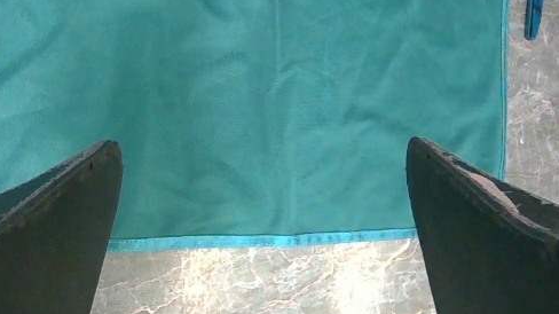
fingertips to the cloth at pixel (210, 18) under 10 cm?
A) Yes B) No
B
